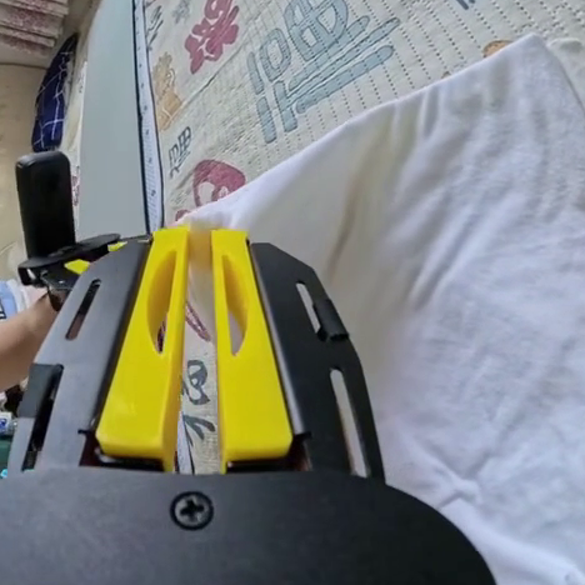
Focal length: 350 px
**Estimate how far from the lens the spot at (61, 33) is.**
The depth is 143.0 cm.

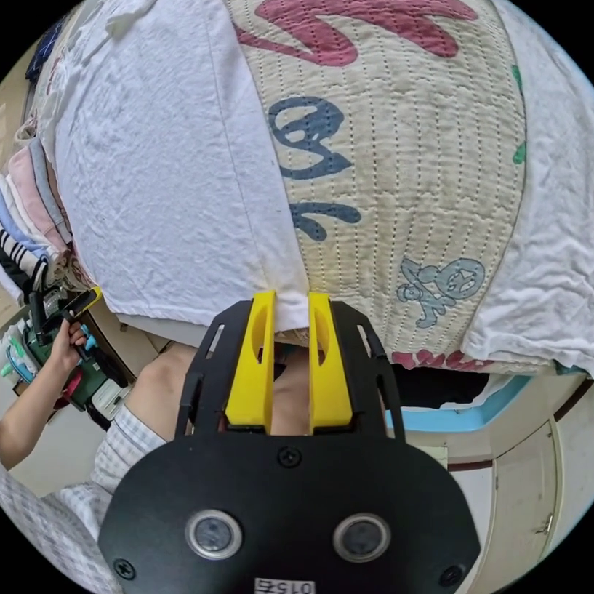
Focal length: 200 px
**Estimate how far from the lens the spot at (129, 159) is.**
The depth is 15.5 cm.

